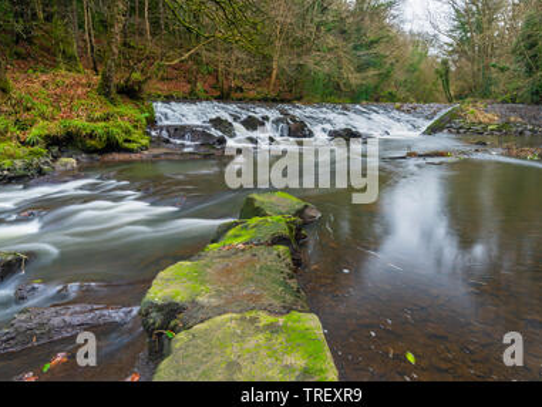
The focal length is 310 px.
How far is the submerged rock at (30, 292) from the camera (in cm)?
247.9
